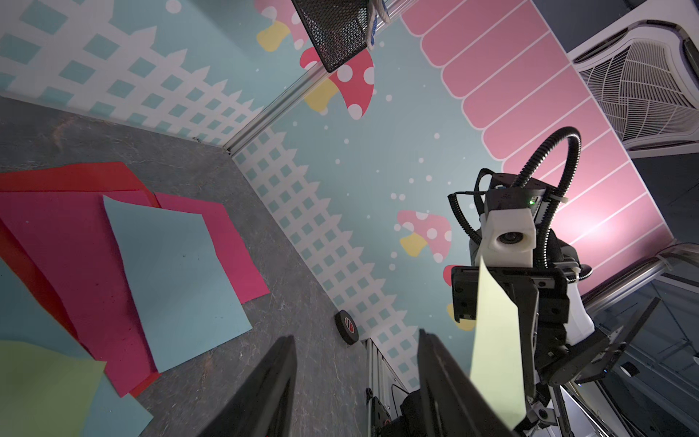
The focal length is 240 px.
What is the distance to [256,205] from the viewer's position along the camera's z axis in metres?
0.669

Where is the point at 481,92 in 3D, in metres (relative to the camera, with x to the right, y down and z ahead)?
(0.376, -0.328, 0.715)

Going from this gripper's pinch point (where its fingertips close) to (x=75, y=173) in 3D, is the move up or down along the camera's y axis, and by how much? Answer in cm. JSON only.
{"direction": "up", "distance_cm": 9.4}

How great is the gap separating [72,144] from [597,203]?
3.781 feet

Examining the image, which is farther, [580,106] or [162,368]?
[580,106]

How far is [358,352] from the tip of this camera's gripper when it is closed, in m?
0.653

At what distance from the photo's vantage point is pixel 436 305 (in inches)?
30.68

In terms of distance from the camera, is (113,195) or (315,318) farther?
(315,318)

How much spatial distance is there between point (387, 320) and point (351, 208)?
1.186 feet

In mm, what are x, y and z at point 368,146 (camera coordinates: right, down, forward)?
(48, -191, 755)

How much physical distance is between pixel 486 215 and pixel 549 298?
104 mm

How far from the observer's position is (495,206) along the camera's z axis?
0.713 feet

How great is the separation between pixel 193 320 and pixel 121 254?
0.110 m

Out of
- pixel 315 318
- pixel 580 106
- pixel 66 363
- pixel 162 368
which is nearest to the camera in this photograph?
pixel 66 363

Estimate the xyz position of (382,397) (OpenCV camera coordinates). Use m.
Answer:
(0.077, 0.452, 0.637)

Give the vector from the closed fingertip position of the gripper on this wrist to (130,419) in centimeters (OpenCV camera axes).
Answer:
(-19.3, 11.8, 11.7)

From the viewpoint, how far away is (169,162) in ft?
1.504

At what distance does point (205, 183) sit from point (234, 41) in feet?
0.885

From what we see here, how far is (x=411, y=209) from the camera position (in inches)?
29.94

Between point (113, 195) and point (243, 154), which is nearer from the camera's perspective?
point (113, 195)

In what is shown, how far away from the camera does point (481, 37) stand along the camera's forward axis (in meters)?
0.703

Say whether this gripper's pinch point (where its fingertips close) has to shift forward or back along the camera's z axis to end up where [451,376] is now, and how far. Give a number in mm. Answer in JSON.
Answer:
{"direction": "back", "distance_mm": 25}

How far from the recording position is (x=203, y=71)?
0.482m

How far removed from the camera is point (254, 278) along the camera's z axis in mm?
471

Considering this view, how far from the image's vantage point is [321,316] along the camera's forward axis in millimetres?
616

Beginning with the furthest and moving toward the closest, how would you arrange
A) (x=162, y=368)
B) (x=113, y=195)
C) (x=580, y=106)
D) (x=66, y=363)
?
(x=580, y=106)
(x=113, y=195)
(x=162, y=368)
(x=66, y=363)

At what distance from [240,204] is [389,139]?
45.7 cm
